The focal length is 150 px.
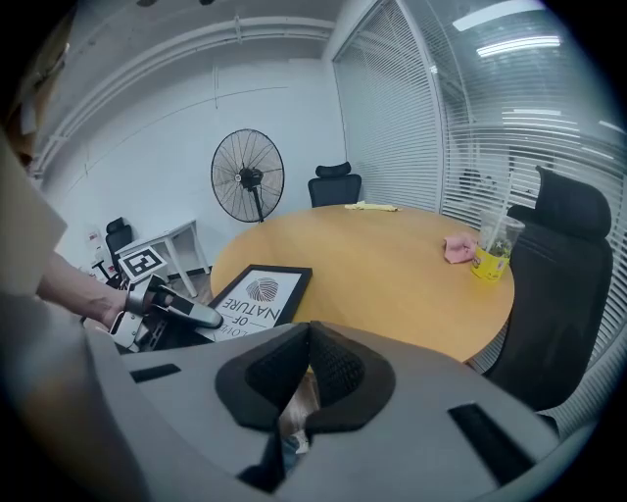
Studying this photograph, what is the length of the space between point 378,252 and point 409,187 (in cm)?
78.8

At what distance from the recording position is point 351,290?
0.24m

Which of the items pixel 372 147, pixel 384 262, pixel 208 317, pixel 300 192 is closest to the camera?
pixel 208 317

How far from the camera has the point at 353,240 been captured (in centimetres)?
42.9

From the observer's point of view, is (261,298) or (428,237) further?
(428,237)

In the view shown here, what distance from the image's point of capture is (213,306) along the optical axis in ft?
0.72

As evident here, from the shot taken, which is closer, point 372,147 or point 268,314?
point 268,314

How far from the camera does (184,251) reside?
1.65m

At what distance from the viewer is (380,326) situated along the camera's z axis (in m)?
0.17

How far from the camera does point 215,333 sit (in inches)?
6.58

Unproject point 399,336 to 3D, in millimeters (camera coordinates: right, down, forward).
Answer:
(110, 113, 155)

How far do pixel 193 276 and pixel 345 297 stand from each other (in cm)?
235.8

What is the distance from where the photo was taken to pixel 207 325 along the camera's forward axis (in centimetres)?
16.1

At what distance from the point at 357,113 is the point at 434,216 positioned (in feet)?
3.98

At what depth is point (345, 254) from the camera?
361 mm

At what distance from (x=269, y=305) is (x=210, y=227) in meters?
1.92

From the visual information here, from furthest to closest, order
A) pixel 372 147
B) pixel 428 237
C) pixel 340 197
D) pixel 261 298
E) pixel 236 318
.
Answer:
pixel 340 197
pixel 372 147
pixel 428 237
pixel 261 298
pixel 236 318

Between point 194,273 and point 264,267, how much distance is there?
217.5 centimetres

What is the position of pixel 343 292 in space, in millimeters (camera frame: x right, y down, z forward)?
(53, 77, 243)

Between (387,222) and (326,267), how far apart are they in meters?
0.39

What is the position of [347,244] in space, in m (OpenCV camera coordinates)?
(0.098, -0.009, 0.411)

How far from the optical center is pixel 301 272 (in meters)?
0.29

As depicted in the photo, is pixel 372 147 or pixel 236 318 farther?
pixel 372 147
